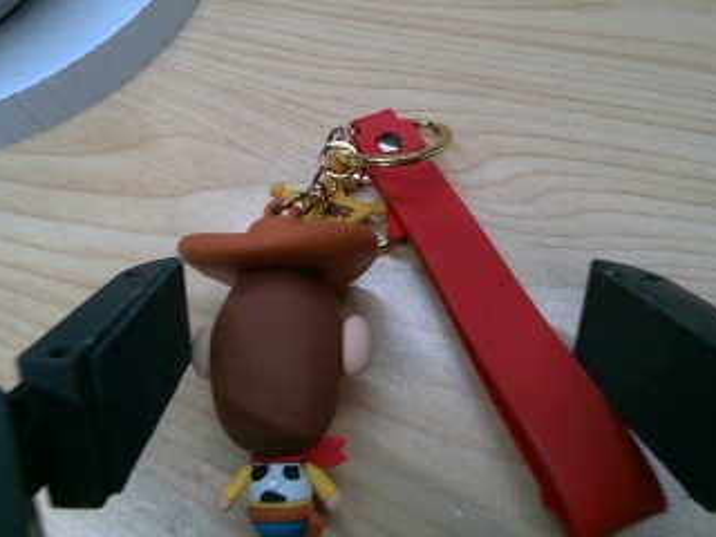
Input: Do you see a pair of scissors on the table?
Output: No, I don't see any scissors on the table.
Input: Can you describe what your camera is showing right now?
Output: I see a cowboy figure keychain with a brown hat and a red strap lying on a light wood-grain surface, between two black gripper fingers.
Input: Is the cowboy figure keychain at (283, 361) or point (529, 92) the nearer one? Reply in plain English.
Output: The cowboy figure keychain at (283, 361) is nearer.
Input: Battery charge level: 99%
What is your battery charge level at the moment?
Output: My battery charge level is 99%.
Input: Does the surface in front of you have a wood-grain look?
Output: Yes, the surface has a light wood-grain look.
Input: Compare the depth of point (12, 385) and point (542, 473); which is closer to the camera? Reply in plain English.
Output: Point (542, 473), by the look of it.
